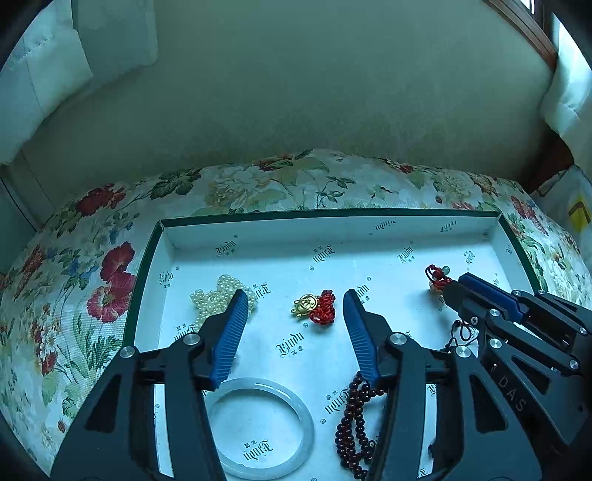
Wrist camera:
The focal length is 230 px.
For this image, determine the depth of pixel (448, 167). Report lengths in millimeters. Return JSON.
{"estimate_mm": 394}

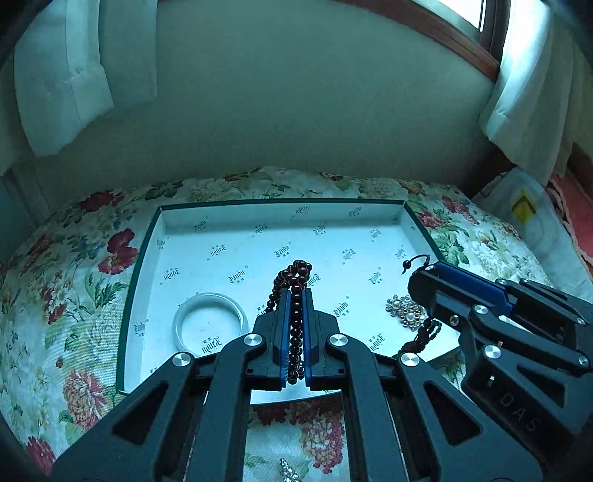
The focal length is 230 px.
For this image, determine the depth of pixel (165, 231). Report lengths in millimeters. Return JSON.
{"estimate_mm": 253}

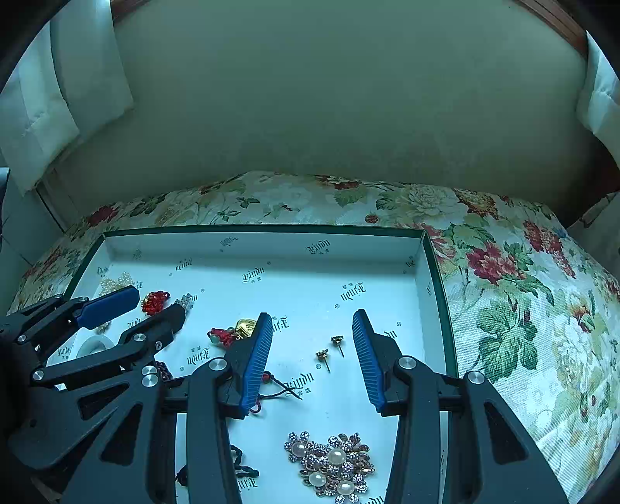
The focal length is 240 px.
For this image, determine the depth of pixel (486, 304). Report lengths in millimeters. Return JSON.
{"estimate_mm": 150}

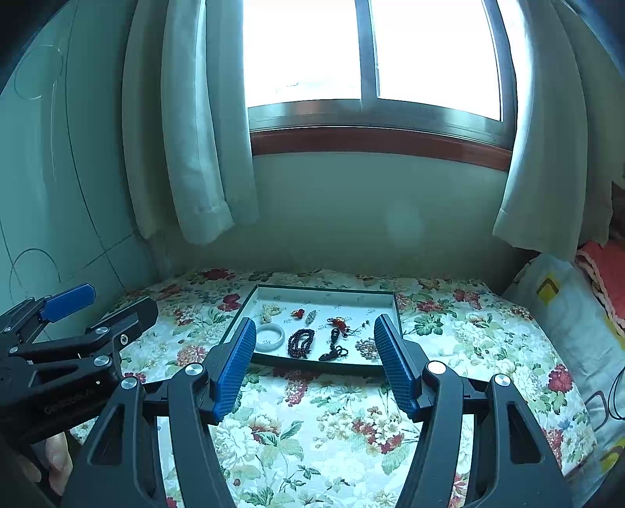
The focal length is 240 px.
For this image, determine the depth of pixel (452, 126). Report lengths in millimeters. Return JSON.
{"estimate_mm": 595}

